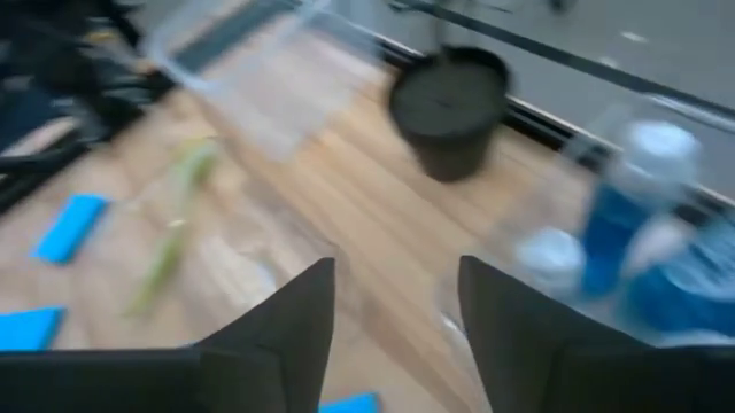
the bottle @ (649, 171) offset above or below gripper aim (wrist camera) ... Up by 0.7 centimeters
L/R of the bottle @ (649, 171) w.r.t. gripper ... Right
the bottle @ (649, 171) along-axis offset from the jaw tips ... 9.0 centimeters
